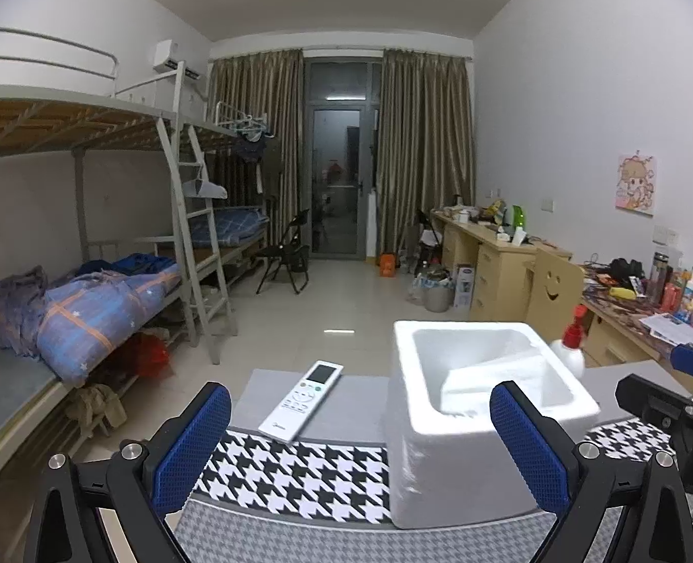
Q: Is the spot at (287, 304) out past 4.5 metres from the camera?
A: No.
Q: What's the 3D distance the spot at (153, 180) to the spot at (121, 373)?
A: Roughly 2.10 metres.
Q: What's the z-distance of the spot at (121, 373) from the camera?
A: Roughly 1.36 metres.
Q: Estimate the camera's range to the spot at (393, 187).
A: Roughly 3.61 metres.
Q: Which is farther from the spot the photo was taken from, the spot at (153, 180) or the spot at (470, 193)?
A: The spot at (470, 193).
